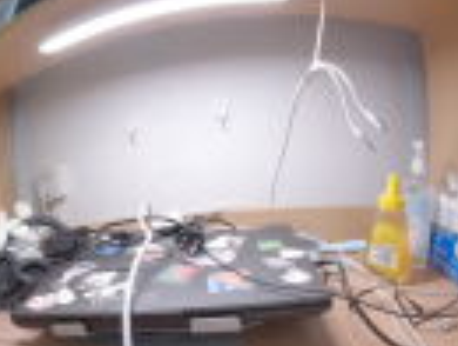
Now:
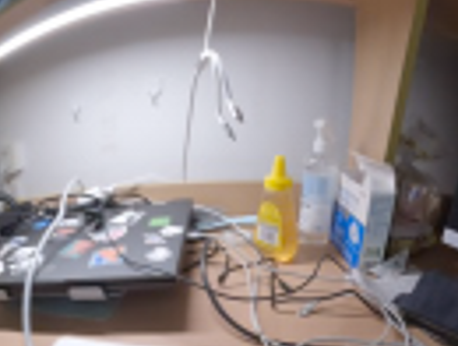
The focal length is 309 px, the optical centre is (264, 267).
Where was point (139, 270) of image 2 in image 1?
[284, 293]
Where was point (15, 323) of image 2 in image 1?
out of view
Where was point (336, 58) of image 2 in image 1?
[399, 84]
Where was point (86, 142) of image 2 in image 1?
[144, 168]
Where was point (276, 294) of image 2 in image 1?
[411, 316]
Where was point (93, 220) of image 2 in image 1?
[192, 242]
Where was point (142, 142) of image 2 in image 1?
[210, 169]
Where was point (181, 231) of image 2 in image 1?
[302, 253]
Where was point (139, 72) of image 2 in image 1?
[204, 93]
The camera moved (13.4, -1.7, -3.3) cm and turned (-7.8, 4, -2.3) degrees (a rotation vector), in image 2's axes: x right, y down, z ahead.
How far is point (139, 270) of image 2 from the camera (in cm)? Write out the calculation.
In image 1: (284, 293)
Lens distortion: too large to triangulate
Estimated depth ≈ 31.5 cm
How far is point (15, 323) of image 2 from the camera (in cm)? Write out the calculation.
In image 1: out of view, so can't triangulate
Estimated depth ≈ 30.2 cm
